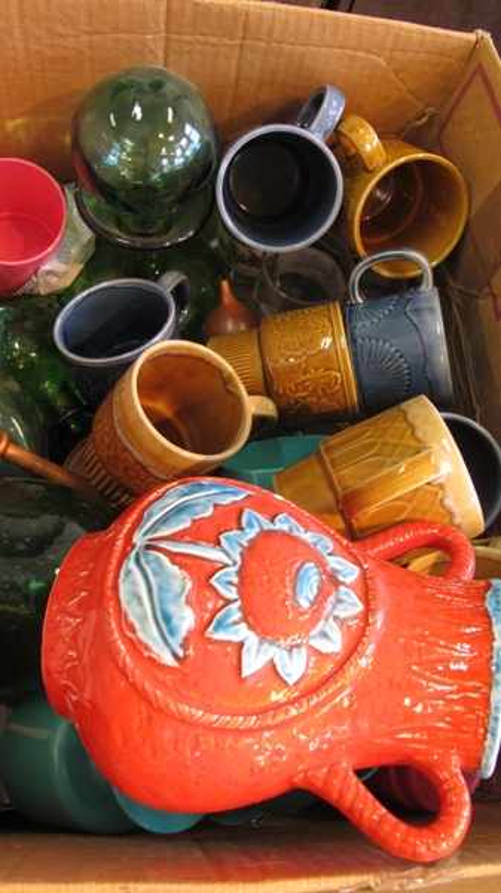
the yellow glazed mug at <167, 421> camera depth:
35 inches
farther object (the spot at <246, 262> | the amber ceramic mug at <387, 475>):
The spot at <246, 262>
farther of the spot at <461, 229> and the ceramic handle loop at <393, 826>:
The spot at <461, 229>
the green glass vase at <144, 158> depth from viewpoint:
33 inches
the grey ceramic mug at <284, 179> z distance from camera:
37 inches
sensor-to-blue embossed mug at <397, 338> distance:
34 inches
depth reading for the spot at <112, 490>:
33 inches
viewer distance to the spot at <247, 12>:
34 inches
